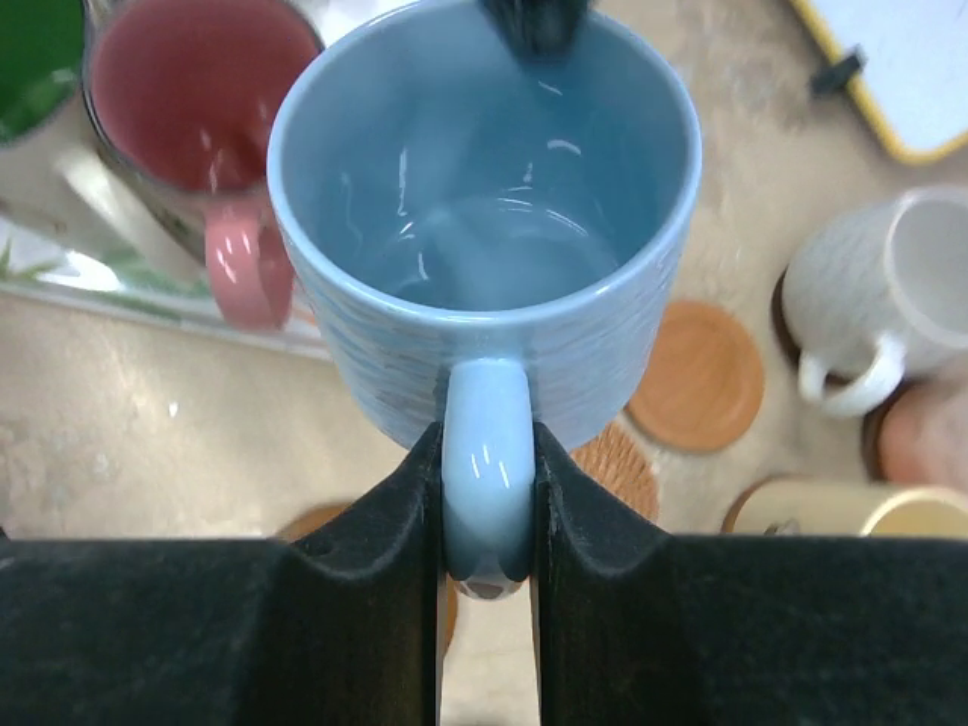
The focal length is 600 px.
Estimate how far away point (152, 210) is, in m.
0.24
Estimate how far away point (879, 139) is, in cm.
39.5
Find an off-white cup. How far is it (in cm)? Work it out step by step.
Pixel: (874, 288)
Edge pixels: (874, 204), (874, 406)
Span in pixels = 406 − 204 = 202 px
Actual span ≈ 10.4 cm
Distance from the camera = focal length × actual span / span in pixels = 600 × 10.4 / 202 = 30.9 cm
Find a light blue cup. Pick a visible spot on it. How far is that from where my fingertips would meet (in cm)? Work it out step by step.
Where the fingertips would meet: at (489, 434), depth ≈ 15.0 cm
Light blue cup: at (481, 204), depth ≈ 18.7 cm
Ahead = object depth − fingertip depth = 18.7 − 15.0 = 3.7 cm
Right of the fingertips ≈ -0.3 cm
Down from the fingertips ≈ -6.8 cm
Straight-line distance = √(ahead² + right² + down²) = √(3.7² + (-0.3)² + (-6.8)²) = 7.7 cm
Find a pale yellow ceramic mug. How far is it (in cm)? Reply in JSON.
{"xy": [784, 505], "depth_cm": 30.7}
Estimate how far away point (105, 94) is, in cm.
21.1
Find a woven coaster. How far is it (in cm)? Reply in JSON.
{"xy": [610, 457], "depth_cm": 33.7}
